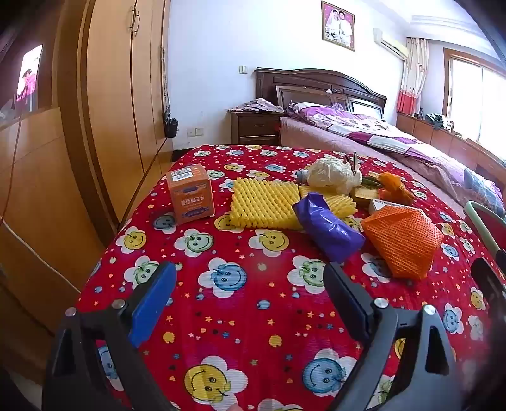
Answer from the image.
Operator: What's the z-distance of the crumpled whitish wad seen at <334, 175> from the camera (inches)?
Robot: That's 8.8 inches.
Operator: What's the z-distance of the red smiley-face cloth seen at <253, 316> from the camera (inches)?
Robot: That's 4.9 inches.
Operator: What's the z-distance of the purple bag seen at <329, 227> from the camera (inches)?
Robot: That's 6.5 inches.
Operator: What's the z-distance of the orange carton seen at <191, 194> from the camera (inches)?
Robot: That's 7.6 inches.
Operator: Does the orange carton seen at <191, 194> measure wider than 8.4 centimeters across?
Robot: No
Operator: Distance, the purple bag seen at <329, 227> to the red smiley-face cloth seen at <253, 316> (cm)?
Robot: Just about 9.9 centimeters.
